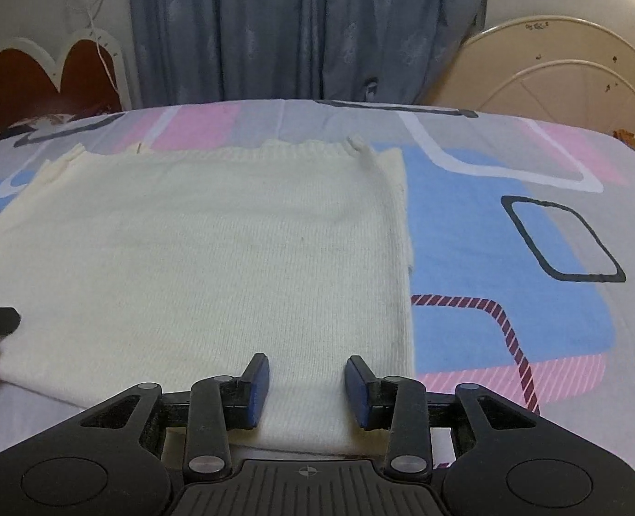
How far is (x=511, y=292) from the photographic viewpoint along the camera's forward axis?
0.195 meters

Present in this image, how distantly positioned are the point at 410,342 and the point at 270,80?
4.178 feet

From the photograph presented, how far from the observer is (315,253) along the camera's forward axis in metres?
0.208

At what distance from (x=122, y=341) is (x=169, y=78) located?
4.225 ft

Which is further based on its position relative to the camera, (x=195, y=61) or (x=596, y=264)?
(x=195, y=61)

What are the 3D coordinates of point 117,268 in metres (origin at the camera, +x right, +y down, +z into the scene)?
(-0.130, 0.005, 0.196)

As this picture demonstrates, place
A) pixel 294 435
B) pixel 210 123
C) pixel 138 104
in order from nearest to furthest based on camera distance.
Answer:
1. pixel 294 435
2. pixel 210 123
3. pixel 138 104

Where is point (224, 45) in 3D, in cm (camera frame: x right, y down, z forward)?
(-33.2, -78.8, 105.1)

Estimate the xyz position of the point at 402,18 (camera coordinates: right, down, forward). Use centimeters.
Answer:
(30.5, -84.9, 96.4)

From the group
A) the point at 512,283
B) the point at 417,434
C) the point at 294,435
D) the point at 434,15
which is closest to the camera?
the point at 417,434

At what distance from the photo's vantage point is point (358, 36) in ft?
3.370

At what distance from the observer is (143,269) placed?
0.196 metres

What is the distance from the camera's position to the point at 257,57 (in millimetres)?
1112

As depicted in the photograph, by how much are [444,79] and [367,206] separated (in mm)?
1186

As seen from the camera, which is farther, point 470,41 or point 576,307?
point 470,41

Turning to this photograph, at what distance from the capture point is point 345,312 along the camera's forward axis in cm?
17.5

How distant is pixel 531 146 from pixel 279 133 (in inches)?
13.11

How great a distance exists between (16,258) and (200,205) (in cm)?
17.2

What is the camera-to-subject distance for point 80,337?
6.10 inches

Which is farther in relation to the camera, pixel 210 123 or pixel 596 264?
pixel 210 123

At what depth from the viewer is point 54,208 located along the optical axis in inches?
10.03

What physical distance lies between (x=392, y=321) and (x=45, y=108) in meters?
1.752

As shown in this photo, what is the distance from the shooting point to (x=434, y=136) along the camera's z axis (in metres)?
0.375
